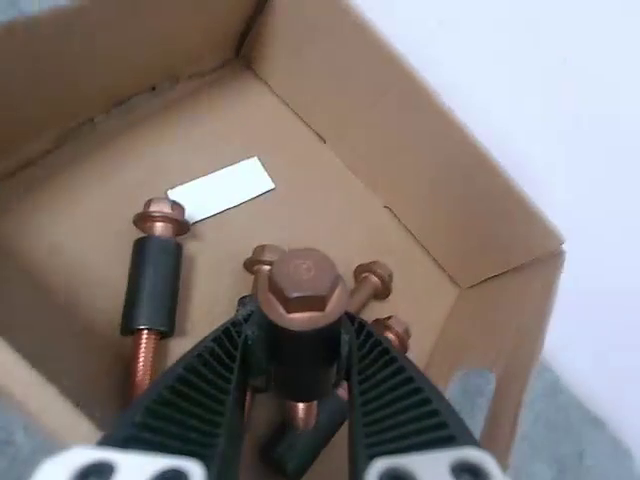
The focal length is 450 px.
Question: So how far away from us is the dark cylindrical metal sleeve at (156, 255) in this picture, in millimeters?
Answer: Somewhere near 161 millimeters.

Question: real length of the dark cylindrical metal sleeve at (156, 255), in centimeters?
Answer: I'd put the dark cylindrical metal sleeve at (156, 255) at 3.3 centimeters.

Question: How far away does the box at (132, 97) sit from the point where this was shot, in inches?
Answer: It's about 7.6 inches away.

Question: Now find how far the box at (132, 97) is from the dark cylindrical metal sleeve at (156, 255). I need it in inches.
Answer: About 3.0 inches.

